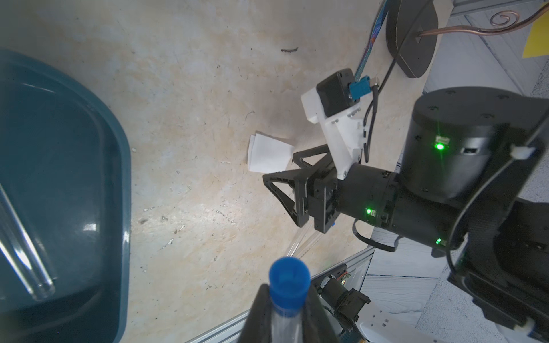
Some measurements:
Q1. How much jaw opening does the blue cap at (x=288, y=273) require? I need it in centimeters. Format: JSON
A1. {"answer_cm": 1.5}

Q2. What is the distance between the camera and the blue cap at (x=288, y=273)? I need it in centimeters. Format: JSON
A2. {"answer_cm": 7.5}

